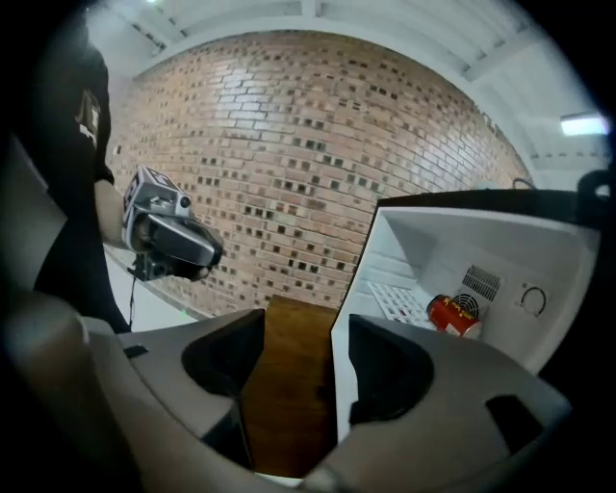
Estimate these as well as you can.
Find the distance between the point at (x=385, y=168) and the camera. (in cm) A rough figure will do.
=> About 71 centimetres.
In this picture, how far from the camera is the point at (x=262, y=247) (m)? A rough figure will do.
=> The camera is 0.87 metres from the point at (x=262, y=247).
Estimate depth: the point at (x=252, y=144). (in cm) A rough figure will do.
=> Looks like 72 centimetres.
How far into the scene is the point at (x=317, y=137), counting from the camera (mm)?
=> The depth is 694 millimetres.
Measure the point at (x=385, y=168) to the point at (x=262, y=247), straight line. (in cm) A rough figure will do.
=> Estimated: 86 centimetres.
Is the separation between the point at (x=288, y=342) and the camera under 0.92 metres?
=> yes
